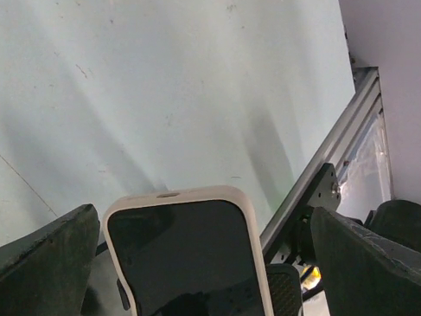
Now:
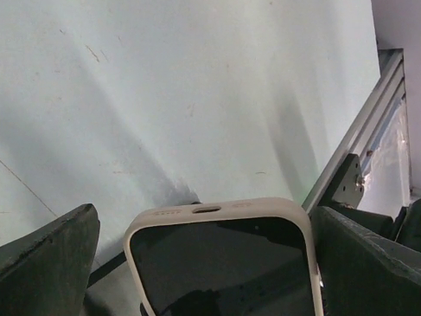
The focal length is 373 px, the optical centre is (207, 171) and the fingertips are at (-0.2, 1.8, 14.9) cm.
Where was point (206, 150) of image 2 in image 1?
[183, 155]
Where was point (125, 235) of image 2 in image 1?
[103, 219]
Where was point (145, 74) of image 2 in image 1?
[127, 88]
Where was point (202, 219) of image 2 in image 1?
[163, 202]
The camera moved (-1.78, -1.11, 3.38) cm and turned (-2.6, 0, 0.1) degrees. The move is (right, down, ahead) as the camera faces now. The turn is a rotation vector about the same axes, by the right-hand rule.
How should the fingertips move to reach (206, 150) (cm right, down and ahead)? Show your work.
Match in image 1: (183, 155)
Lens distortion: small
With the camera's turn undone = (183, 155) rotated by (2.6, 0, -0.1) degrees = (183, 138)
Disparity in x = 183 − 206 = -23 px
Pixels from centre = 183 − 207 = -24 px
Depth = (focal length × move right − pixels from centre × move ahead) ÷ disparity = (373 × (-1.78) − (-24) × 3.38) ÷ (-23) = (-663.94 − (-81.12)) ÷ (-23) = -582.82 ÷ (-23) = 25.3 cm
Right of the camera = (x − centre x) × depth ÷ focal length = (206 − 207) × 25.3 ÷ 373 = -0.1 cm
Down from the camera = (y − centre y) × depth ÷ focal length = (150 − 171) × 25.3 ÷ 373 = -1.4 cm
Offset = (right, down, depth) − fingertips = (-0.1, -1.4, 25.3) − (-0.2, 1.8, 14.9) = (0.1, -3.2, 10.4) cm
Is that point where the fingertips would close? no
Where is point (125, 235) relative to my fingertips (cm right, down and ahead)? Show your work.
Match in image 1: (103, 219)
Lens distortion: small
With the camera's turn undone = (103, 219) rotated by (2.6, 0, -0.1) degrees = (104, 202)
Disparity in y = 202 − 235 = -33 px
Pixels from centre = 202 − 171 = 31 px
Depth = (focal length × move down − pixels from centre × move ahead) ÷ disparity = (373 × (-1.11) − 31 × 3.38) ÷ (-33) = (-414.03 − 104.78) ÷ (-33) = -518.81 ÷ (-33) = 15.7 cm
Right of the camera = (x − centre x) × depth ÷ focal length = (125 − 207) × 15.7 ÷ 373 = -3.5 cm
Down from the camera = (y − centre y) × depth ÷ focal length = (235 − 171) × 15.7 ÷ 373 = 2.7 cm
Offset = (right, down, depth) − fingertips = (-3.5, 2.7, 15.7) − (-0.2, 1.8, 14.9) = (-3.3, 0.9, 0.8) cm
Is that point where the fingertips would close? maybe
